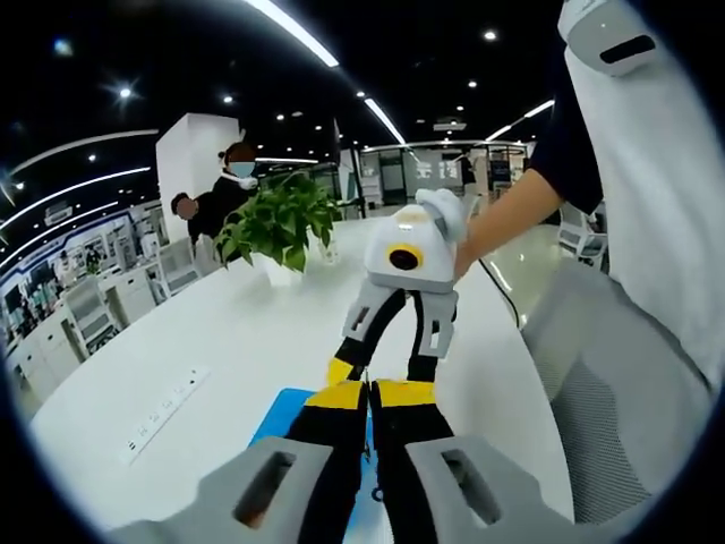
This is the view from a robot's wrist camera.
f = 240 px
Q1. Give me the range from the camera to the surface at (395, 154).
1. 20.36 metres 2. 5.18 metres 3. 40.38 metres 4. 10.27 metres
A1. 2

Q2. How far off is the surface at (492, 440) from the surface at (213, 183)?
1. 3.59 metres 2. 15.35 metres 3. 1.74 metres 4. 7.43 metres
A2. 1

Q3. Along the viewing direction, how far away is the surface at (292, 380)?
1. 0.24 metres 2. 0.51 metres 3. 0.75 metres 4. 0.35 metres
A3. 4

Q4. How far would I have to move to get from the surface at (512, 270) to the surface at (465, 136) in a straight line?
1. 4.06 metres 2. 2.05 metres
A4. 1

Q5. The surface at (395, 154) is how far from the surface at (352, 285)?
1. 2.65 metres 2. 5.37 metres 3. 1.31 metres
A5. 2

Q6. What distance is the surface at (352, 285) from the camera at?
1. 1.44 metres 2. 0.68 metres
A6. 2

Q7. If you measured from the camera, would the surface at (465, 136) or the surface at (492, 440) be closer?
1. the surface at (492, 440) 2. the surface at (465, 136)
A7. 1

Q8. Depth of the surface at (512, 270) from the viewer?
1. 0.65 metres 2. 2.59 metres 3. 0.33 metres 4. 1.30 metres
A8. 2

